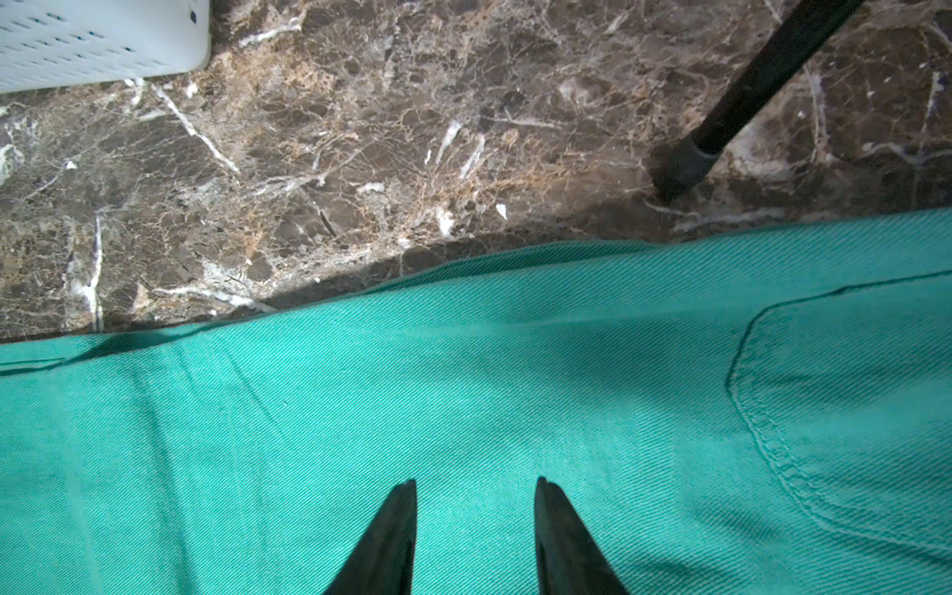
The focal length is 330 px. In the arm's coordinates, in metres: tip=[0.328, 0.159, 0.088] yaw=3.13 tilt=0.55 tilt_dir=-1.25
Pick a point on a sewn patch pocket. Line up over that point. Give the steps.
Sewn patch pocket: pixel (850, 412)
Where the gripper would land: (500, 423)
Error right in the picture ≈ 0.137 m
Error up in the picture ≈ 0.014 m
Picture right, in the arm's axes = (cos(yaw), sin(yaw)) = (cos(3.13), sin(3.13)) = (-1.000, 0.012)
Picture up, in the arm's axes = (-sin(yaw), cos(yaw)) = (-0.012, -1.000)
Move = error right · picture right + error up · picture up = 0.137 · (-1.000, 0.012) + 0.014 · (-0.012, -1.000) = (-0.137, -0.012) m
Target = tip + move = (0.328, 0.159) + (-0.137, -0.012) = (0.191, 0.147) m
Length of the move = √((-0.137)² + (-0.012)²) = 0.138 m
Lined up before the move (within 0.02 m)? 0.138 ≥ 0.02, so no
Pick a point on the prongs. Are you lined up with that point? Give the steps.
Prongs: pixel (389, 541)
Where the gripper would land: (500, 423)
Error right in the picture ≈ -0.013 m
Error up in the picture ≈ 0.003 m
Picture right, in the arm's axes = (cos(yaw), sin(yaw)) = (cos(3.13), sin(3.13)) = (-1.000, 0.012)
Picture up, in the arm's axes = (-sin(yaw), cos(yaw)) = (-0.012, -1.000)
Move = error right · picture right + error up · picture up = -0.013 · (-1.000, 0.012) + 0.003 · (-0.012, -1.000) = (0.013, -0.003) m
Target = tip + move = (0.328, 0.159) + (0.013, -0.003) = (0.341, 0.156) m
Length of the move = √(0.013² + (-0.003)²) = 0.013 m
Lined up (within 0.02 m)? 0.013 < 0.02, so yes
